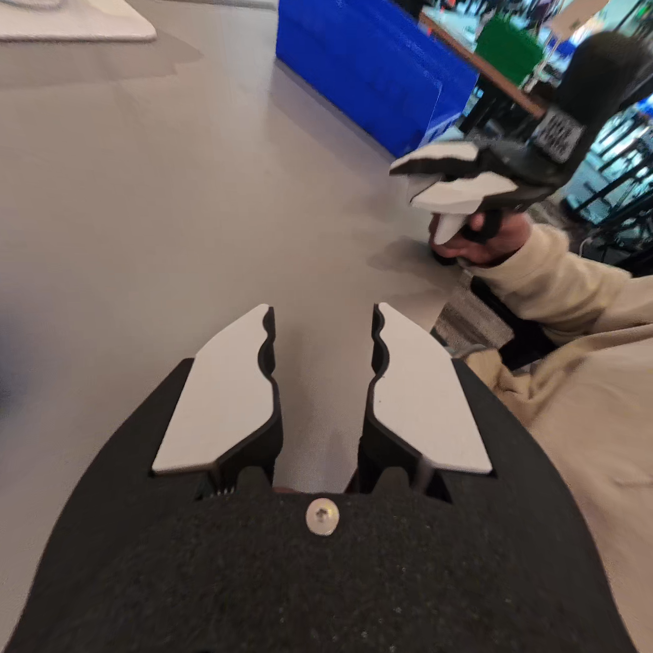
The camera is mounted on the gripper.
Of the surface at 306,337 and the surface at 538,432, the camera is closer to the surface at 306,337.
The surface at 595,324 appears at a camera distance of 14.5 inches.
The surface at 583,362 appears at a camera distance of 11.7 inches.
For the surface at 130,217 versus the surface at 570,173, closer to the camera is the surface at 130,217.
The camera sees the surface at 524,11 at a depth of 106.8 inches.
